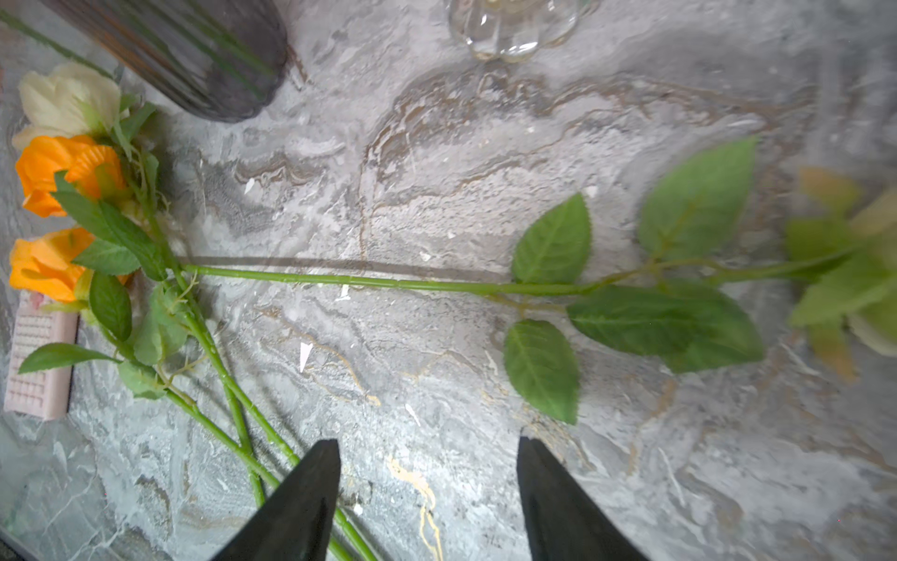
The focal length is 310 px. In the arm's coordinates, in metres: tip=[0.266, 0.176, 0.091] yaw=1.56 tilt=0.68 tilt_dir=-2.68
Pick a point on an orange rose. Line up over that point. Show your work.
Orange rose: at (85, 153)
Where the gripper would land: (485, 396)
Offset right in the image ≈ -0.301 m
Offset up in the image ≈ 0.157 m
Image right, in the arm's axes = (cos(yaw), sin(yaw)) = (cos(1.56), sin(1.56)) = (0.011, 1.000)
Image up, in the arm's axes = (-sin(yaw), cos(yaw)) = (-1.000, 0.011)
Move = offset right * image right + offset up * image up = -0.301 * (0.011, 1.000) + 0.157 * (-1.000, 0.011) = (-0.160, -0.299) m
Goal = tip + move = (0.266, 0.176) + (-0.160, -0.299) = (0.106, -0.123) m
Distance to move = sqrt((-0.160)^2 + (-0.299)^2) = 0.339 m
Already lined up (within 0.02 m)? 0.339 >= 0.02, so no
